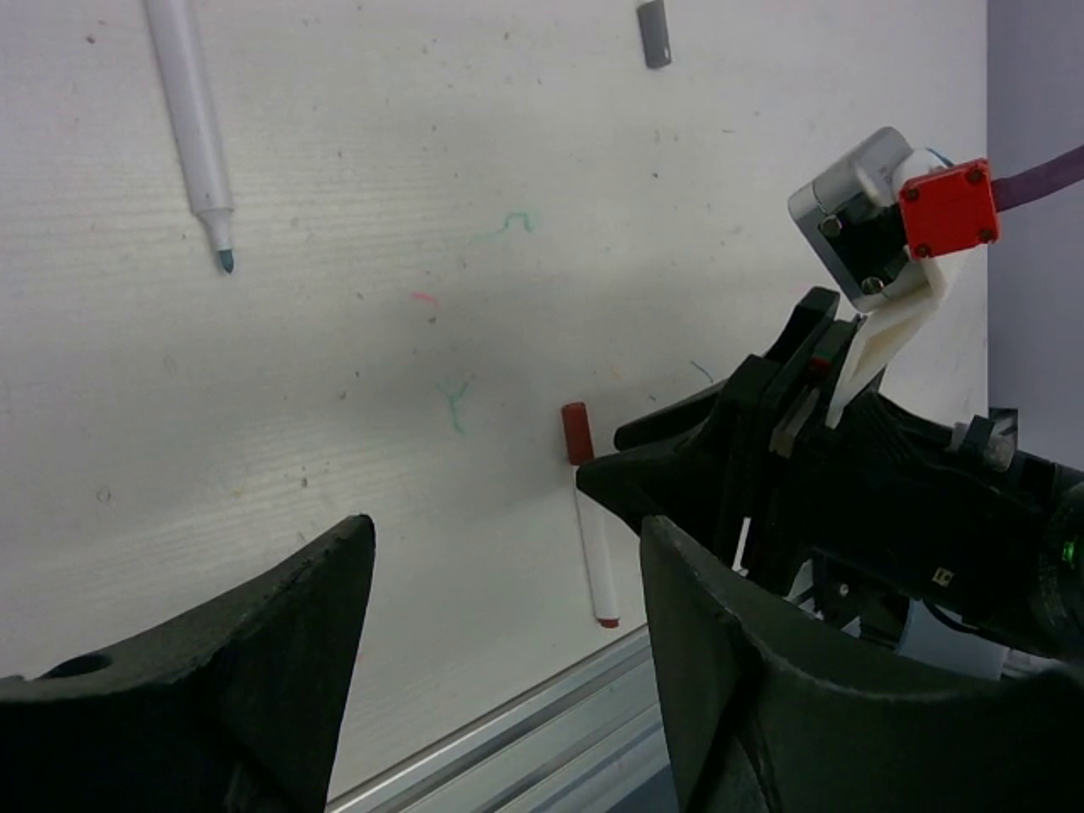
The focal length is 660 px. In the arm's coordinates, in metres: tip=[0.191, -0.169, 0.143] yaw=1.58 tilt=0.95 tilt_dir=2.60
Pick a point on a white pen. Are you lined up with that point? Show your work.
White pen: at (175, 33)
Going straight down, the gripper lands at: (320, 452)
Error right in the image ≈ -0.046 m
Error up in the image ≈ 0.143 m
Image right, in the arm's axes = (cos(yaw), sin(yaw)) = (cos(1.58), sin(1.58)) = (-0.009, 1.000)
Image up, in the arm's axes = (-sin(yaw), cos(yaw)) = (-1.000, -0.009)
Move = error right * image right + error up * image up = -0.046 * (-0.009, 1.000) + 0.143 * (-1.000, -0.009) = (-0.143, -0.047) m
Target = tip + move = (0.191, -0.169) + (-0.143, -0.047) = (0.048, -0.216) m
Distance to move = sqrt((-0.143)^2 + (-0.047)^2) = 0.151 m
Lined up (within 0.02 m)? 0.151 >= 0.02, so no
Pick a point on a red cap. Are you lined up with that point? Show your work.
Red cap: at (573, 414)
Going straight down, the gripper lands at: (320, 452)
Error right in the image ≈ 0.125 m
Error up in the image ≈ 0.009 m
Image right, in the arm's axes = (cos(yaw), sin(yaw)) = (cos(1.58), sin(1.58)) = (-0.009, 1.000)
Image up, in the arm's axes = (-sin(yaw), cos(yaw)) = (-1.000, -0.009)
Move = error right * image right + error up * image up = 0.125 * (-0.009, 1.000) + 0.009 * (-1.000, -0.009) = (-0.010, 0.125) m
Target = tip + move = (0.191, -0.169) + (-0.010, 0.125) = (0.181, -0.044) m
Distance to move = sqrt((-0.010)^2 + 0.125^2) = 0.125 m
Lined up (within 0.02 m)? 0.125 >= 0.02, so no
